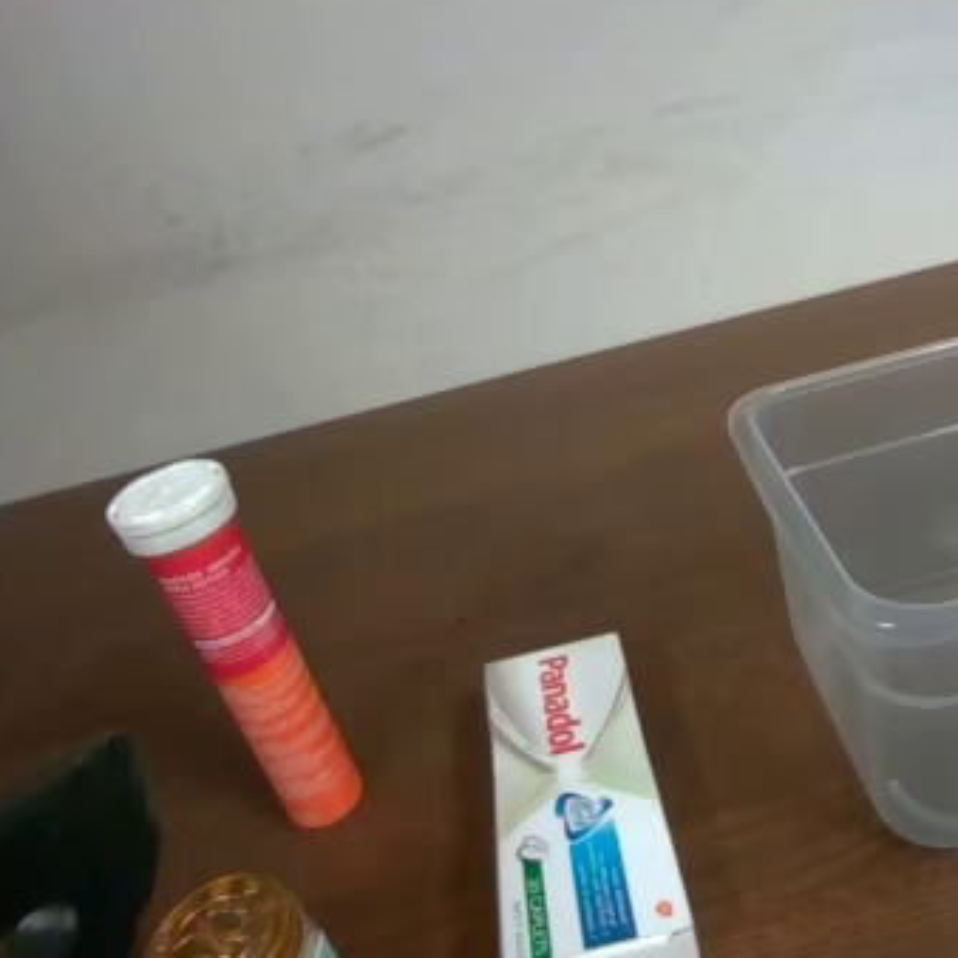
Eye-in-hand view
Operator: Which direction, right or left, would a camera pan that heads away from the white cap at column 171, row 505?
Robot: right
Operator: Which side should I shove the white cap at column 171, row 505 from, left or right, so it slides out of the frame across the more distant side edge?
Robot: left
